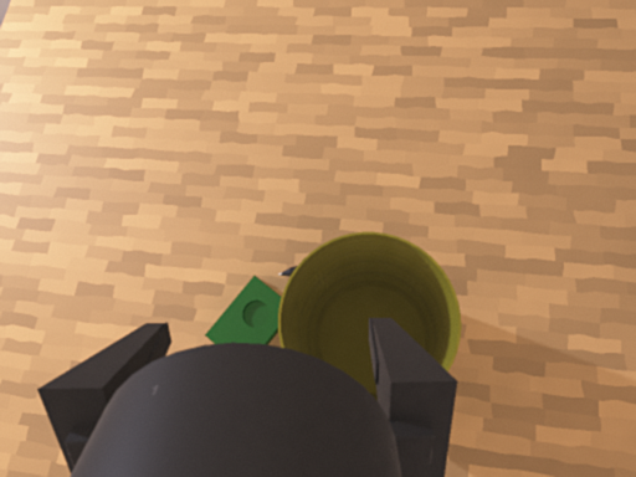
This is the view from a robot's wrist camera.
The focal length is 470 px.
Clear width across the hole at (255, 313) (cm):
2.1
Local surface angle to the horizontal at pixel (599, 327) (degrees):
0
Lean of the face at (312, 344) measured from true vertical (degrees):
8
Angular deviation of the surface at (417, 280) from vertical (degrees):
3
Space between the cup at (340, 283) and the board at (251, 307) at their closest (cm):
2.1
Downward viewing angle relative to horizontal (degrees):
71
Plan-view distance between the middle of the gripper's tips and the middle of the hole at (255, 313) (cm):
6.4
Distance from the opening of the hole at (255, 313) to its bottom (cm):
0.4
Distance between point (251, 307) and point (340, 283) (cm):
7.7
